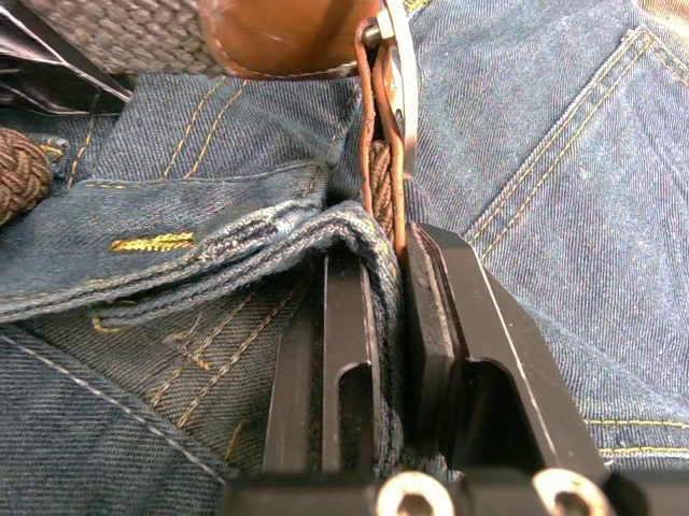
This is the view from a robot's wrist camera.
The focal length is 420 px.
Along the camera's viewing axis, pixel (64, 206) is 10 centimeters out.
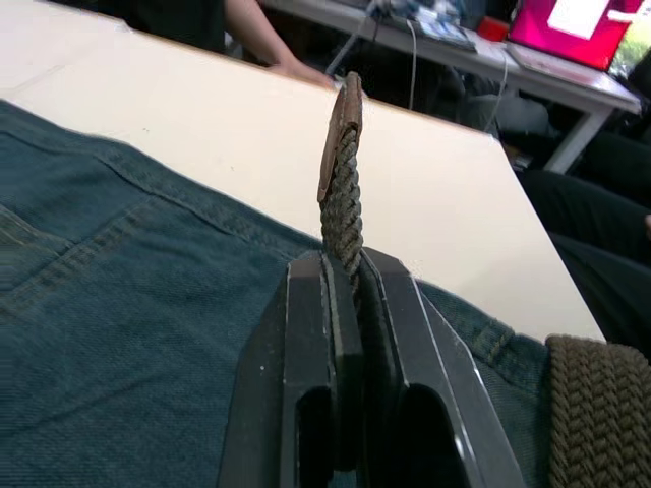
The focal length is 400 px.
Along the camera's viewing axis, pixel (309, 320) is 6 centimeters out.
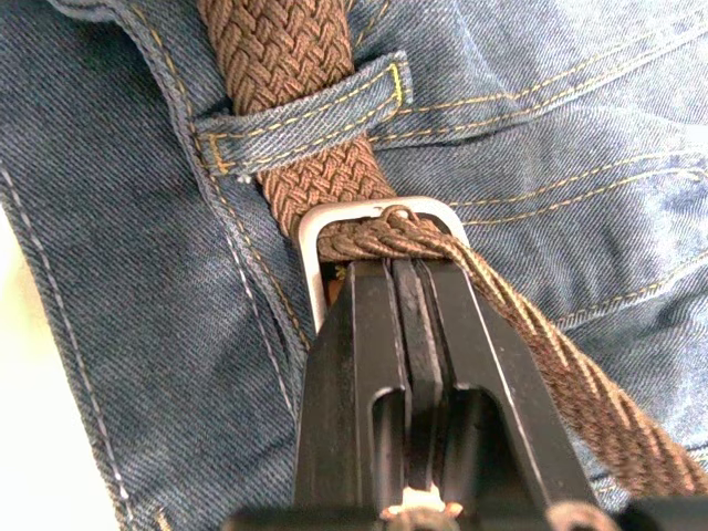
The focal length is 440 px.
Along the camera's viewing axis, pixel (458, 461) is 6 centimeters out.
